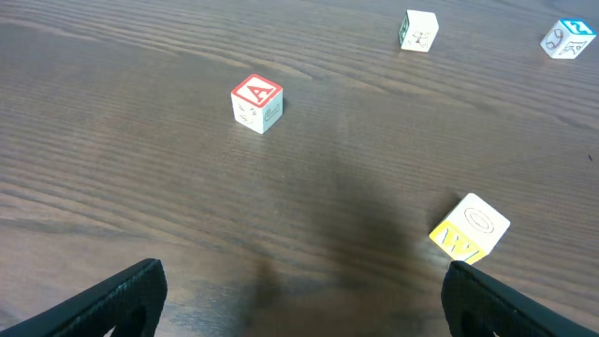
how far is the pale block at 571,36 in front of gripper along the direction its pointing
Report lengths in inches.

11.0 inches

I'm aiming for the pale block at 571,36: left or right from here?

right

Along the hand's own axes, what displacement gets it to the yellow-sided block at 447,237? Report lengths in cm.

right by 9.4 centimeters / down by 5.3 centimeters / forward by 8.5 centimeters

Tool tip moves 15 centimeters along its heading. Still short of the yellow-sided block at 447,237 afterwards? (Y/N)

N

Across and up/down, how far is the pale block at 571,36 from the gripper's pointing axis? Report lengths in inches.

right by 11.2 inches / up by 2.3 inches

